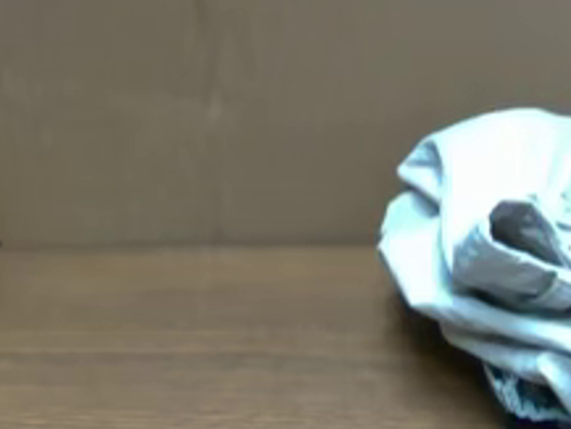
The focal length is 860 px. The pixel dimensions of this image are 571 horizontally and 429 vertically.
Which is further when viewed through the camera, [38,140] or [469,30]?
[38,140]

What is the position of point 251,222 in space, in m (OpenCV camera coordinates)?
(-0.026, 0.007, 0.639)

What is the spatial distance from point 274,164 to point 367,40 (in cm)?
10.7

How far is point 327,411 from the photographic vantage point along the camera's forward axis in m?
0.439

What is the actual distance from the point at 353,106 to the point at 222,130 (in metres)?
0.093

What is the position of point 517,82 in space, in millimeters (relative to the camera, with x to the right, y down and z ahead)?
(151, -85, 579)

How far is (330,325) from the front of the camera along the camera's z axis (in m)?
0.524

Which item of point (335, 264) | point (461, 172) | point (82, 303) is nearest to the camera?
point (461, 172)

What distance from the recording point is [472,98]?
0.585m

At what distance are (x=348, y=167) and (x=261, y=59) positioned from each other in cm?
9.8

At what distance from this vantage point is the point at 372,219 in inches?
24.83

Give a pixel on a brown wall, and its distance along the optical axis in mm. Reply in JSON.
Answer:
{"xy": [188, 32], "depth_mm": 578}

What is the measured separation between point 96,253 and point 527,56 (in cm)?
33.6

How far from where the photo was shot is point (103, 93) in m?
0.601

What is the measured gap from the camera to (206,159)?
2.029ft

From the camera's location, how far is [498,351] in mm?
396

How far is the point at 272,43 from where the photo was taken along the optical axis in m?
0.577

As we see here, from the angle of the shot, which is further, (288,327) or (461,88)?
(461,88)
